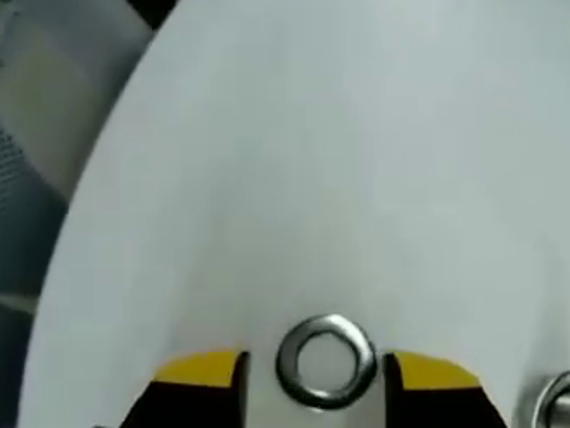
what's the real distance the white desk near (429, 81) to the washer near (285, 359)
14.2 cm
Distance between the point at (118, 282) and the point at (529, 176) please
18.6 cm
Work out how much farther the point at (429, 204) lies from the camera than the point at (168, 382) does.
5.7 cm
Estimate the camera's range to the washer near (285, 359).
12.3 cm
Is it the case that the white desk near (429, 81) is closer to the camera than the point at (118, 282)? Return a boolean.
False
Find the distance between the point at (403, 240) and the camera.
13.6 cm
From this vantage point, how far off is the point at (529, 176)?
14.2 cm
Let me know the depth of the point at (565, 80).
16.1 cm
